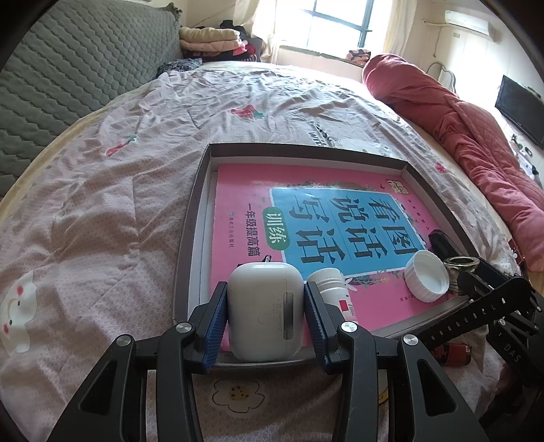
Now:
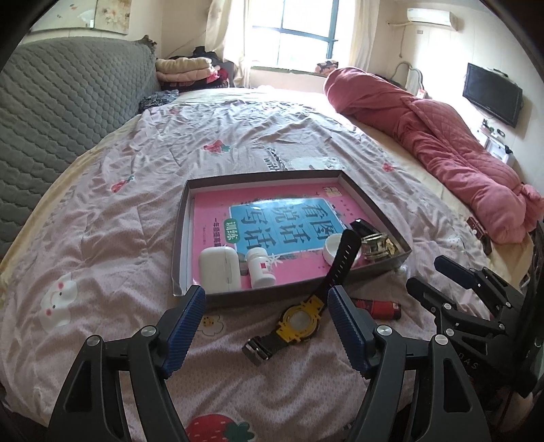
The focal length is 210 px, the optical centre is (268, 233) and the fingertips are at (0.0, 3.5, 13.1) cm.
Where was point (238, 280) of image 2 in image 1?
[301, 332]
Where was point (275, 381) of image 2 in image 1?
out of view
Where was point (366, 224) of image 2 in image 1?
[448, 239]
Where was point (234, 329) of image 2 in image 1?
[285, 410]
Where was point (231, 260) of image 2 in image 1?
[294, 294]
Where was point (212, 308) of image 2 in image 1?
[248, 372]
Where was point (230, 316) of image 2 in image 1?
[275, 381]
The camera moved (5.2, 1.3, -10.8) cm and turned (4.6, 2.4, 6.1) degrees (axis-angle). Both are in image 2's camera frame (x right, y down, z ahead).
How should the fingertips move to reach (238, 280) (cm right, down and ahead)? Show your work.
Same point in image 1: (301, 332)
Lens distortion: small
Corrected for the turn = (301, 332) rotated by (-4.6, -2.4, -6.1) degrees = (305, 349)
Shift in y = 349 - 280 = 69 px
Pixels from centre = 349 - 233 = 116 px
Depth = (focal length * move down - pixels from centre * move ahead) / shift = (210 * 1.3 - 116 * (-10.8)) / 69 = (273 - (-1252.8)) / 69 = 1525.8 / 69 = 22.1 cm
Right of the camera ≈ -3.2 cm
Down from the camera ≈ 5.1 cm
From the fingertips = (right, down, depth) - fingertips = (-3.2, 5.1, 22.1) - (0.0, 3.5, 13.1) = (-3.2, 1.6, 9.0) cm
Would the fingertips close on that exact spot? no
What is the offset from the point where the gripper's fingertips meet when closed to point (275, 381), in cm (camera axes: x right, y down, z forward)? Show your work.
Same point in image 1: out of view, so can't triangulate
Depth ≈ 16.4 cm
Right of the camera ≈ 0.6 cm
Down from the camera ≈ 14.2 cm
From the fingertips = (right, down, depth) - fingertips = (0.6, 14.2, 16.4) - (0.0, 3.5, 13.1) = (0.6, 10.7, 3.3) cm
Would the fingertips close on that exact spot? no
